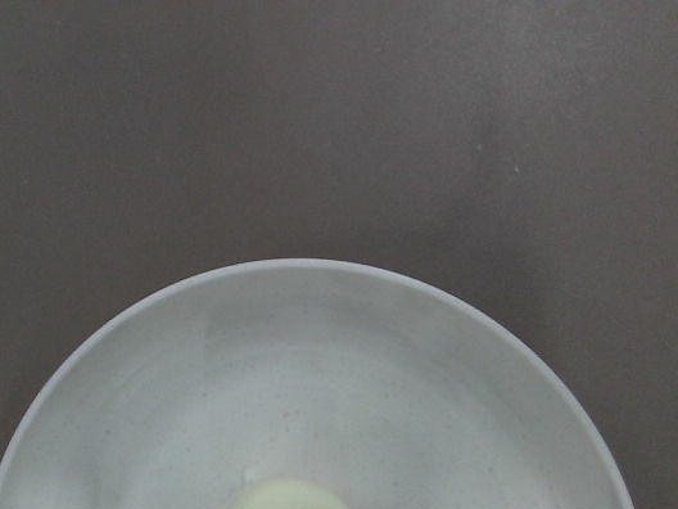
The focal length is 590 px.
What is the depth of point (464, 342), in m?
0.182
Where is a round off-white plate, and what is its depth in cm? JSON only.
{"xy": [348, 378], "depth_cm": 19.8}
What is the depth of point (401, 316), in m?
0.186
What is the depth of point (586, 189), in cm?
19.9
